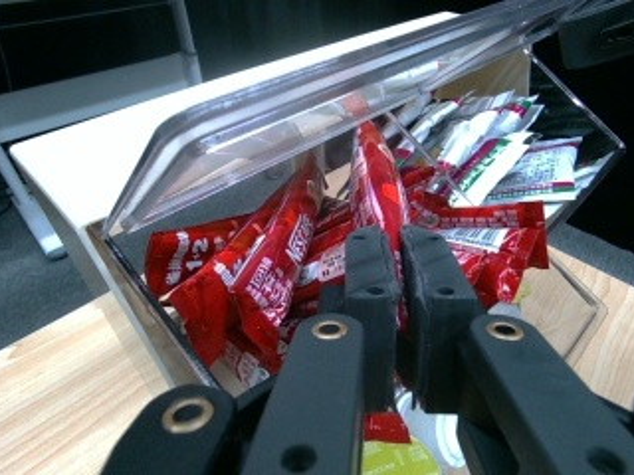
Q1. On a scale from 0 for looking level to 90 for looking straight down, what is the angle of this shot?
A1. 38°

